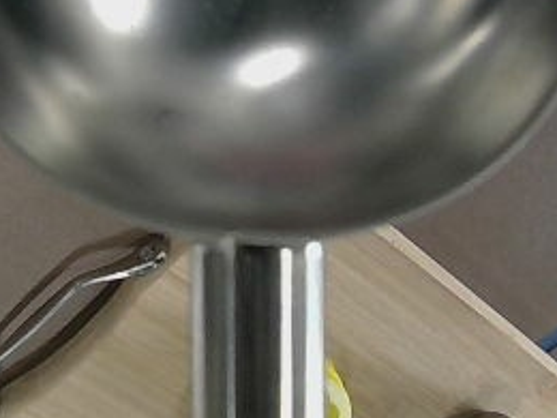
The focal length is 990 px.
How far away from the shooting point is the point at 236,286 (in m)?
0.111

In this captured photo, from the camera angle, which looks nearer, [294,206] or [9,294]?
[294,206]

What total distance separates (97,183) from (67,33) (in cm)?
1.9

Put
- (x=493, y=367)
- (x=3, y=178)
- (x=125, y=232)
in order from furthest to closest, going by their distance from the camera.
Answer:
(x=493, y=367) → (x=125, y=232) → (x=3, y=178)

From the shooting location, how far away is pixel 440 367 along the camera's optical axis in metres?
0.439

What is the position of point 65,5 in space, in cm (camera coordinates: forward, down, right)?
(11.0, -2.3, -2.4)

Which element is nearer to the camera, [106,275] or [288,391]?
[288,391]

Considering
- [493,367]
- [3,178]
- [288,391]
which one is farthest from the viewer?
[493,367]

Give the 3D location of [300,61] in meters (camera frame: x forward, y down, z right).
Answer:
(0.110, -0.016, 0.002)

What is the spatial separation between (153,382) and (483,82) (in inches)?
12.17

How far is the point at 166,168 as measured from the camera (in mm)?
114

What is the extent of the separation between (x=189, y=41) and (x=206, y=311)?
31 millimetres

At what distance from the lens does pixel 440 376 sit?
443 millimetres

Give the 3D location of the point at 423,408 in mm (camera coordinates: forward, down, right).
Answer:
(452, 87, 63)

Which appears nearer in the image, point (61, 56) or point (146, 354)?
point (61, 56)

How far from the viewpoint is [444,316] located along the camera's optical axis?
1.389 feet

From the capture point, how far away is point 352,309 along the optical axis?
411 millimetres

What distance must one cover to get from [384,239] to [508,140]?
0.857 feet

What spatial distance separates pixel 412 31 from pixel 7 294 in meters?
0.306

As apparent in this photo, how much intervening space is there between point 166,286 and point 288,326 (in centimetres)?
27.7

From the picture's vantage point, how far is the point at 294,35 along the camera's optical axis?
10.9 centimetres

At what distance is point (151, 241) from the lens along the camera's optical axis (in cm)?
38.5

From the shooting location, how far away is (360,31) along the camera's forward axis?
112 millimetres
